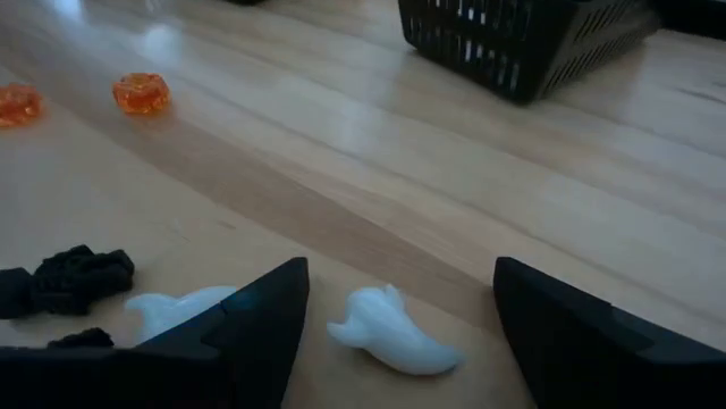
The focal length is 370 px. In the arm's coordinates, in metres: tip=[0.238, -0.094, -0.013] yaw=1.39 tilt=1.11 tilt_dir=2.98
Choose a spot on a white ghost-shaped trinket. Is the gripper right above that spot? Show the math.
White ghost-shaped trinket: at (390, 330)
Going straight down, the gripper lands at: (401, 280)
Gap right in the picture ~ -0.004 m
Gap up in the picture ~ -0.019 m
Picture right, in the arm's axes = (cos(yaw), sin(yaw)) = (cos(1.39), sin(1.39)) = (0.180, 0.984)
Picture up, in the arm's axes = (-sin(yaw), cos(yaw)) = (-0.984, 0.180)
Move = gap right * picture right + gap up * picture up = -0.004 * (0.180, 0.984) + (-0.019) * (-0.984, 0.180) = (0.018, -0.007) m
Goal = tip + move = (0.238, -0.094) + (0.018, -0.007) = (0.256, -0.101) m
Length of the move = sqrt(0.018**2 + (-0.007)**2) = 0.019 m
Lined up (within 0.02 m)? 0.019 < 0.02, so yes
